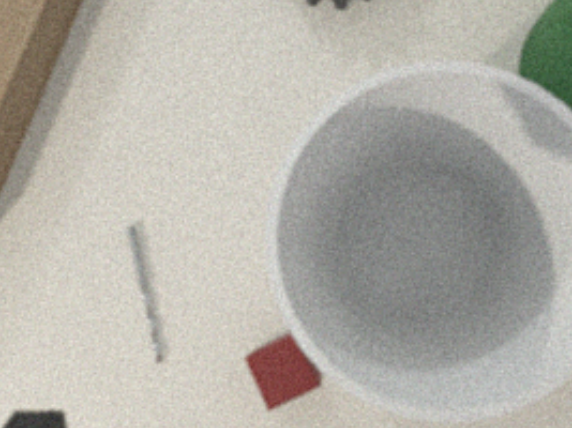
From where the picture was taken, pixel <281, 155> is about 26.8 centimetres away.
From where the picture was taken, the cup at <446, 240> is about 25.6 centimetres away.
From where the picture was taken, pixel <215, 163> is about 27.1 centimetres away.
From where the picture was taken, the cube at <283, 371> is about 24.3 centimetres away.
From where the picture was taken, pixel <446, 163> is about 24.4 centimetres away.
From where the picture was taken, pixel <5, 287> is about 27.5 centimetres away.
